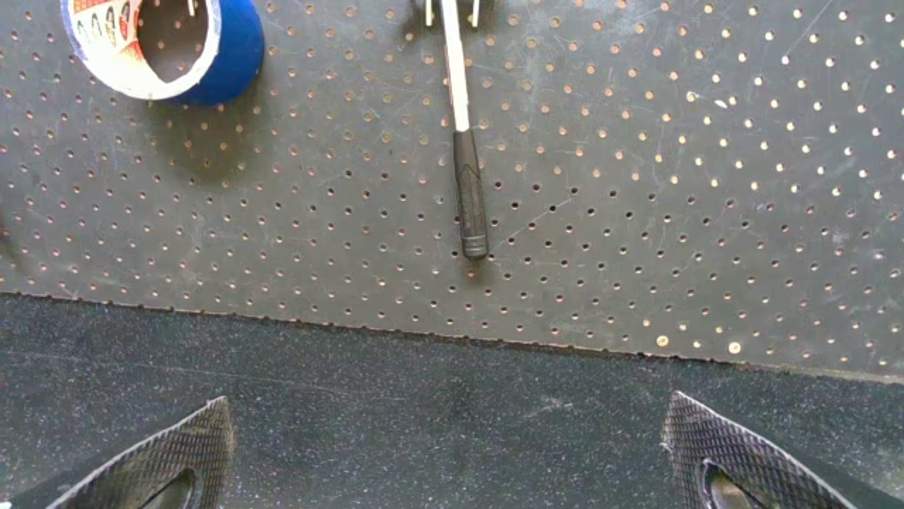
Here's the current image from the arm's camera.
end-effector offset to the blue tape roll at <102, 33>: 0.208 meters left, 0.063 meters up, 0.223 meters forward
left or right from the fingertips to the black rubber grip at <475, 242>: Right
end effector approach distance the black rubber grip at <475, 242>: 0.212 meters
